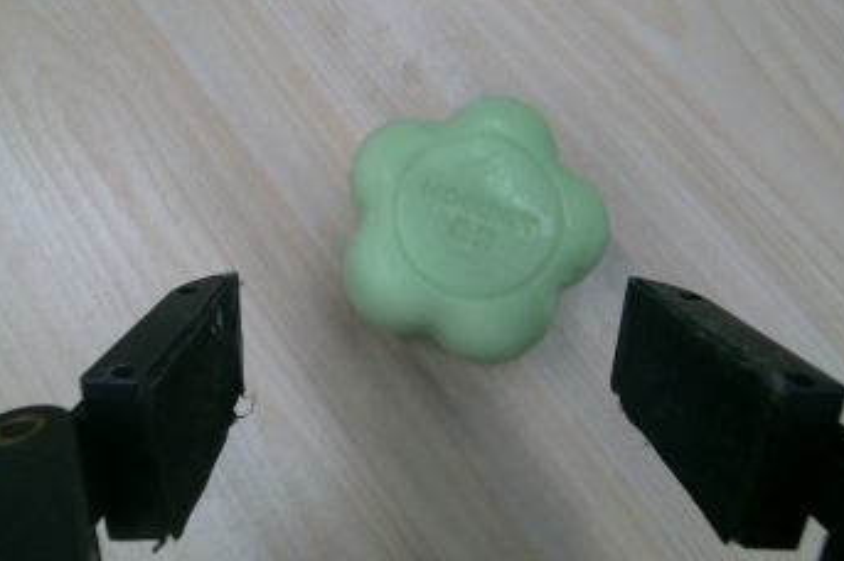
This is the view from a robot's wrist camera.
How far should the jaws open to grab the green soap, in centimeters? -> 5.7 cm
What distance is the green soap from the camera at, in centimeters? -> 12.1 cm
